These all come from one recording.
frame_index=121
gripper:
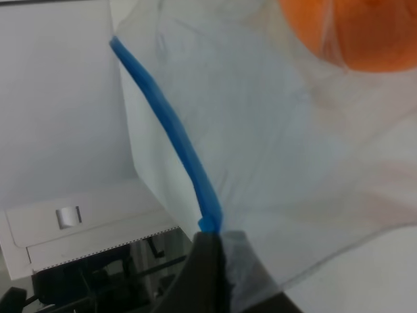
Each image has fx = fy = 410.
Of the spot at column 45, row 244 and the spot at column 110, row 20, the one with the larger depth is the spot at column 45, row 244.
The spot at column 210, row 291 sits 8 cm from the camera.
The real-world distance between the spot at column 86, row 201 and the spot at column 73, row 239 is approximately 15 cm.
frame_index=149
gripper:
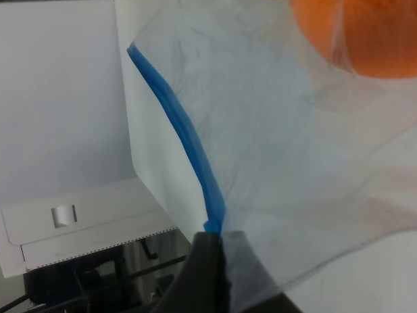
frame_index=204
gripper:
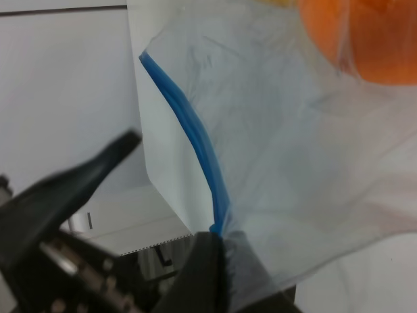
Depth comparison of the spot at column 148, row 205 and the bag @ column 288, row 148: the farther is the spot at column 148, row 205.
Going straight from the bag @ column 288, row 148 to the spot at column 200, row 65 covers 17 cm.
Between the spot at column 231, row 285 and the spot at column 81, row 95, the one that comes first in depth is the spot at column 231, row 285.
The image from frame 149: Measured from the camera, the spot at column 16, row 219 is 138 cm away.
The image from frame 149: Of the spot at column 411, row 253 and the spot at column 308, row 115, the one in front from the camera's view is the spot at column 411, row 253.
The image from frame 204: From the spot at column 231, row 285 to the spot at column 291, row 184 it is 27 cm.
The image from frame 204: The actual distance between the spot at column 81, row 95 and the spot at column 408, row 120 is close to 69 cm.
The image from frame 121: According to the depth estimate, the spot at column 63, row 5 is 75 cm from the camera.
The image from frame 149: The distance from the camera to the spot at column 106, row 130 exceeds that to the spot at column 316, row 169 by 59 cm.
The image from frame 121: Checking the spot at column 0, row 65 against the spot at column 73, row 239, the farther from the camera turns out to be the spot at column 73, row 239.
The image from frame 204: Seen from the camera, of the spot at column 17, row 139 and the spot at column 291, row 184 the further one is the spot at column 17, row 139.
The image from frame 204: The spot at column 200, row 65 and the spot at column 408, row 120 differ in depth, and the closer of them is the spot at column 408, row 120.
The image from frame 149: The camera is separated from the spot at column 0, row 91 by 77 cm.
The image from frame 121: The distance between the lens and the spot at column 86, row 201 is 143 cm.
